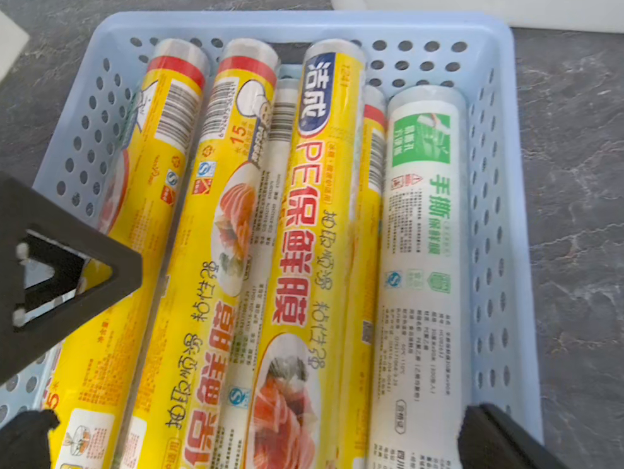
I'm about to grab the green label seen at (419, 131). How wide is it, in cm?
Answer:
Maybe 3.3 centimetres.
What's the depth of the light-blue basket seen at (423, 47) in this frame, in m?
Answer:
Approximately 0.255 metres.
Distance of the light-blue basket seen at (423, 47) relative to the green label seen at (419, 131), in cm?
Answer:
About 4.7 centimetres.
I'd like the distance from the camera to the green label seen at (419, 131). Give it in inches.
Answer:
It's 10.0 inches away.
